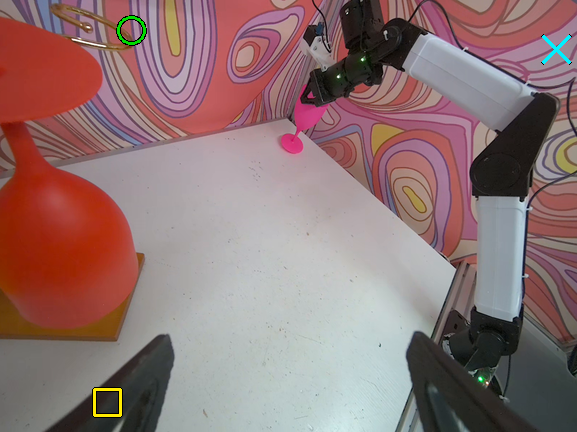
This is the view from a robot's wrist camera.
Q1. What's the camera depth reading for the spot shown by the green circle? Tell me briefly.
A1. Somewhere near 44.1 centimeters.

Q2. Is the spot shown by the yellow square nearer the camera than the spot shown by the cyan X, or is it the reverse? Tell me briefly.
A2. The spot shown by the yellow square, I think.

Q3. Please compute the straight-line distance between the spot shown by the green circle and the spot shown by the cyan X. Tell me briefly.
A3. I'd say 80.8 centimeters.

